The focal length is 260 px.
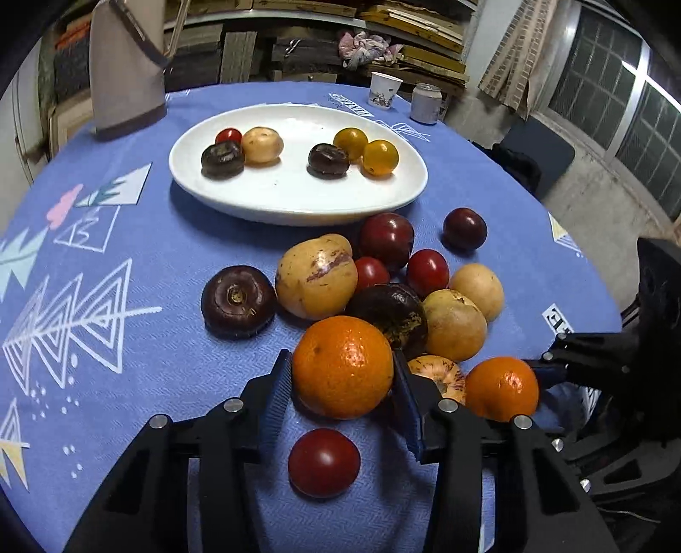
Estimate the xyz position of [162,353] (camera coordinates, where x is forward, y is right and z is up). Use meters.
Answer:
(0.120, -0.102, -0.036)

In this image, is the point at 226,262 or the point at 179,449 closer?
the point at 179,449

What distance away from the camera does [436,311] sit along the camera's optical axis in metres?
0.13

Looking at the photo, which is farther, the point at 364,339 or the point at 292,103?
the point at 292,103

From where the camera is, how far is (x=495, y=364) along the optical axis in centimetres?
11.5

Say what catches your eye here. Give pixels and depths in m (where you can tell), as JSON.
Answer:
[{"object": "jar", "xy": [426, 103], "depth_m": 0.439}, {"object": "white oval plate", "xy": [294, 200], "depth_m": 0.207}, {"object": "red tomato", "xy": [324, 462], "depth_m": 0.086}, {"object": "paper cup", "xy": [384, 90], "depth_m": 0.454}, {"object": "orange", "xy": [343, 367], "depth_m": 0.097}, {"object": "grey pitcher", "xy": [128, 72]}]

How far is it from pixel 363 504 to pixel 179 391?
109 millimetres

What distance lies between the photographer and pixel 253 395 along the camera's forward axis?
0.09 m

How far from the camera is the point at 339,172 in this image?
9.17 inches

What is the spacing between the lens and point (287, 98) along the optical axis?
429 millimetres

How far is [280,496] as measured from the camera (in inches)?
3.61

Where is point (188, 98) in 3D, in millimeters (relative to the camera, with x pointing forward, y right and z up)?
(386, -338, 422)

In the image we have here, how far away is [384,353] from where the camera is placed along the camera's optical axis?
4.23 inches

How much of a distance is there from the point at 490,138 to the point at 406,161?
159.4 centimetres

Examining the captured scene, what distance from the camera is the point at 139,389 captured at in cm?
10.4

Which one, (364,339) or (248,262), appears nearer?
(364,339)

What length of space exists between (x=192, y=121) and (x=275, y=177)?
0.27m

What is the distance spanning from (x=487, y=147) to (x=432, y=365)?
5.918ft
